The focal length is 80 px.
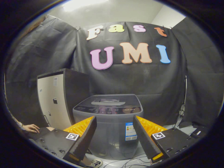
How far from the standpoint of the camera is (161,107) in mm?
684

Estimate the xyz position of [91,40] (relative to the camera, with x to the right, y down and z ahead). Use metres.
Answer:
(-0.279, -0.663, 0.839)

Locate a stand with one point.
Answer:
(183, 105)

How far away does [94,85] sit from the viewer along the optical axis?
808 mm

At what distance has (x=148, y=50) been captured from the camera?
0.72 metres

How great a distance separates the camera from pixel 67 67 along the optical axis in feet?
2.62

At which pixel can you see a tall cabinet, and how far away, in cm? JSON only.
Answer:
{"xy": [58, 100], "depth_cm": 34.8}

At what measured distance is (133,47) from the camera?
2.424ft

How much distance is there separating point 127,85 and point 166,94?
45.5 cm

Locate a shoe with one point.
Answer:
[95,162]

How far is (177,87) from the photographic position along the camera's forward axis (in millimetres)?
651

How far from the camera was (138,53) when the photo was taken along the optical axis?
729 millimetres

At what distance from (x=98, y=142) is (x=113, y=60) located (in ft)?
2.72

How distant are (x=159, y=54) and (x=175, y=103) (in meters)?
0.70

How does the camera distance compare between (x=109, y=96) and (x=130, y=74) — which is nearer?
(x=109, y=96)

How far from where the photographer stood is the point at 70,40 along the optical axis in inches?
30.95

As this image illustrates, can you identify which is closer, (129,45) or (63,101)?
(63,101)

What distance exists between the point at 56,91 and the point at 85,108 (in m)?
0.20

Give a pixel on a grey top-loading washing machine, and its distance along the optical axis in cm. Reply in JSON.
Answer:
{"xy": [109, 121], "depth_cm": 29.4}

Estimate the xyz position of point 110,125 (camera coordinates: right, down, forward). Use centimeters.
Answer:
(-0.9, 21.2, 29.4)

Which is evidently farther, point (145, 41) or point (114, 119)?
point (145, 41)
